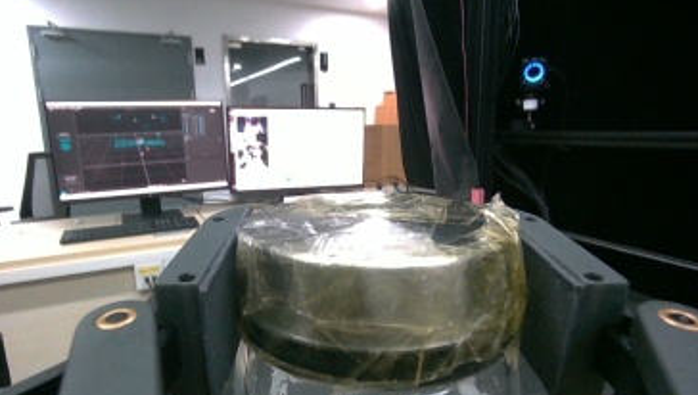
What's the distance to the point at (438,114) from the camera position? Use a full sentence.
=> The depth of the point at (438,114) is 1.387 metres.
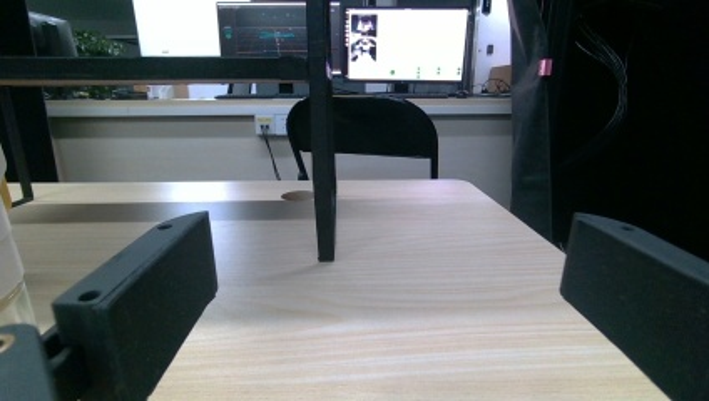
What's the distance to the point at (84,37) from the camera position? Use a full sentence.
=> The depth of the point at (84,37) is 3.751 metres.
